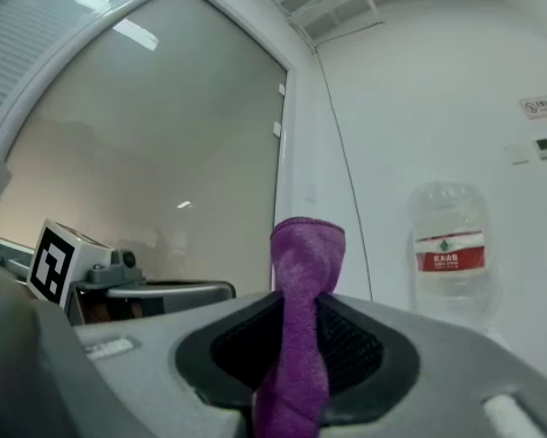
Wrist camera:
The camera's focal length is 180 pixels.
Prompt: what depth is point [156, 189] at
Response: 49 cm

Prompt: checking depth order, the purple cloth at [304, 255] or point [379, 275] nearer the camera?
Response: the purple cloth at [304, 255]

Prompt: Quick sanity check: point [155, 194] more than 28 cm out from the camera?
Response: yes

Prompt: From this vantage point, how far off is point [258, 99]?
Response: 80 cm

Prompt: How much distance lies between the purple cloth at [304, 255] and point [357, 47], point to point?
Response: 176 cm

